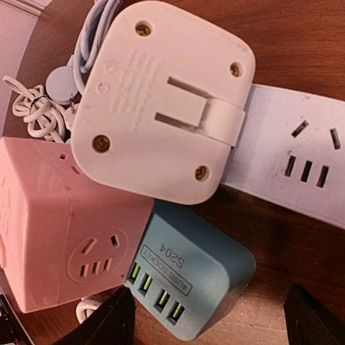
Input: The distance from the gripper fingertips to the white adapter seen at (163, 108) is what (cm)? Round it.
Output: About 8 cm
